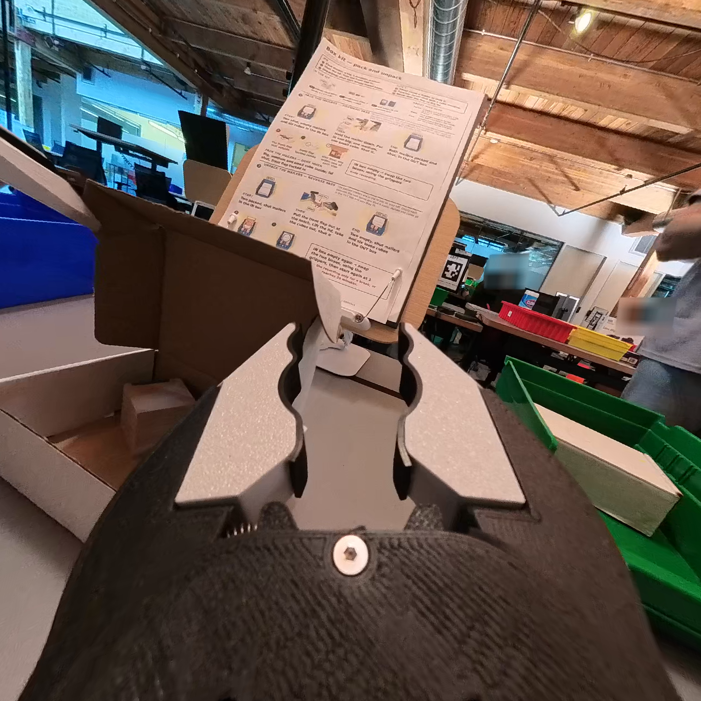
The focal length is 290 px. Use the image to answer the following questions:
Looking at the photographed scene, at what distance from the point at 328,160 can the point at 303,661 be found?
51.7 cm

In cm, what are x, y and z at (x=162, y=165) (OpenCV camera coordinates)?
(-301.7, -296.5, 471.5)

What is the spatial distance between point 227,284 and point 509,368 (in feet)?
1.212

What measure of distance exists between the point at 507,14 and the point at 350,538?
4.791 m

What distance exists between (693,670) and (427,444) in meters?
0.301

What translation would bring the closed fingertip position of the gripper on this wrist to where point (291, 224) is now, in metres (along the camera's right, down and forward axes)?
(-0.085, -0.165, 0.267)

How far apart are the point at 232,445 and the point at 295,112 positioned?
22.13 inches

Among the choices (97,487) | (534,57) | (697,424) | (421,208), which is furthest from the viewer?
(534,57)

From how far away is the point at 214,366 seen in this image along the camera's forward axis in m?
0.234

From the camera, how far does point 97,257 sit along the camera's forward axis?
0.626 ft

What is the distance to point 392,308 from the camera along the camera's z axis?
1.270ft

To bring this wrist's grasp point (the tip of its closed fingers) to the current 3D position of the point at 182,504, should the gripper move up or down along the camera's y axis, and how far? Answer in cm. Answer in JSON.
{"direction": "down", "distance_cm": 4.6}

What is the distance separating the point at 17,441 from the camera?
15.2 centimetres

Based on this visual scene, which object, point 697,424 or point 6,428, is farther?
point 697,424

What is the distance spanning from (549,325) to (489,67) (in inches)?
143.15

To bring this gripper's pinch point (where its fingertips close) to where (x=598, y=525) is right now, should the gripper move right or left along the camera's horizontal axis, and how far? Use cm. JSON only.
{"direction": "right", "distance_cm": 4.9}

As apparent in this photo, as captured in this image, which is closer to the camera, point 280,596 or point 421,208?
point 280,596

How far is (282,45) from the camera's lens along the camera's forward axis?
4746mm

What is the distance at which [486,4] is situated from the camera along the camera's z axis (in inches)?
116.13

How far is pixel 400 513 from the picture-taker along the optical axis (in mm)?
240

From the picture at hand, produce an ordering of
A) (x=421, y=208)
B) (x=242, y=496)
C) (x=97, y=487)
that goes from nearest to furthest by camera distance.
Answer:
(x=242, y=496) < (x=97, y=487) < (x=421, y=208)

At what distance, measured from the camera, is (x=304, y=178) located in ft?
1.426

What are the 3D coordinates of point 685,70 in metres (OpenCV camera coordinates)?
(3.329, -2.781, 2.923)

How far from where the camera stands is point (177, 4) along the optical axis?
434.9 cm

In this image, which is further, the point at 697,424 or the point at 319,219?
the point at 697,424

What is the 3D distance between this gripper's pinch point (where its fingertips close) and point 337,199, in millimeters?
339

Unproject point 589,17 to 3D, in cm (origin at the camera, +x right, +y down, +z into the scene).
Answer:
(207.4, -288.7, 254.9)
